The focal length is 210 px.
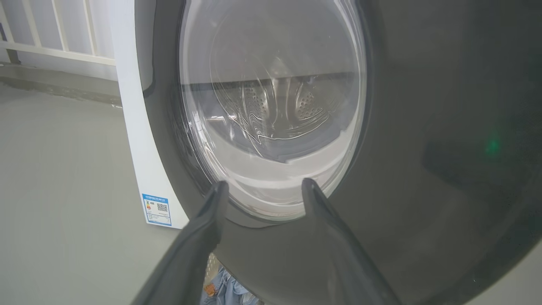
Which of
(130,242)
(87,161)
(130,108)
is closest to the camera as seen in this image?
(130,108)

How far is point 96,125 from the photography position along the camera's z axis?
1024 millimetres

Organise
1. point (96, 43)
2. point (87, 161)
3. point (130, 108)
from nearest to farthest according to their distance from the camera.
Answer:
1. point (130, 108)
2. point (87, 161)
3. point (96, 43)

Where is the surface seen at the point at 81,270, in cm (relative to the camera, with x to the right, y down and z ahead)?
(-45.1, 25.5, 47.4)

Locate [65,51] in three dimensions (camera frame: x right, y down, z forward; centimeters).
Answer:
(-113.6, -62.5, 107.7)

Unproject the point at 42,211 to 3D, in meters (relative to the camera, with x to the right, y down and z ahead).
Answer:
(-0.673, 0.140, 0.576)

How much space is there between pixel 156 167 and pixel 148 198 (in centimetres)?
10.9

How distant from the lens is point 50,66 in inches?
46.23

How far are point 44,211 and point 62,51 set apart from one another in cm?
103.0

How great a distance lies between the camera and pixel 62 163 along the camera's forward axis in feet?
2.47

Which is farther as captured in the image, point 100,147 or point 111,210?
point 100,147

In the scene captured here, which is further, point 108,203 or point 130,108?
point 108,203

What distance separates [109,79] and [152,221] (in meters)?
1.17

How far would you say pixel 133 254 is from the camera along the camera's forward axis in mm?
533

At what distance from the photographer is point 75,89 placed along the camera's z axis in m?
1.12

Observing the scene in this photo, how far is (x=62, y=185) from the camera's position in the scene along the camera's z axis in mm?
669

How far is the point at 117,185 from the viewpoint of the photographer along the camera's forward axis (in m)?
0.72

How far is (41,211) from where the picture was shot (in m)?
0.58

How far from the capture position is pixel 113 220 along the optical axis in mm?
602

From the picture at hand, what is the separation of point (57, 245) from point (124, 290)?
23.6 centimetres

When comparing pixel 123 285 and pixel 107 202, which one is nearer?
pixel 123 285

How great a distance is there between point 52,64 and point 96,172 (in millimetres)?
1011

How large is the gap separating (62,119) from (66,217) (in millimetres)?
733
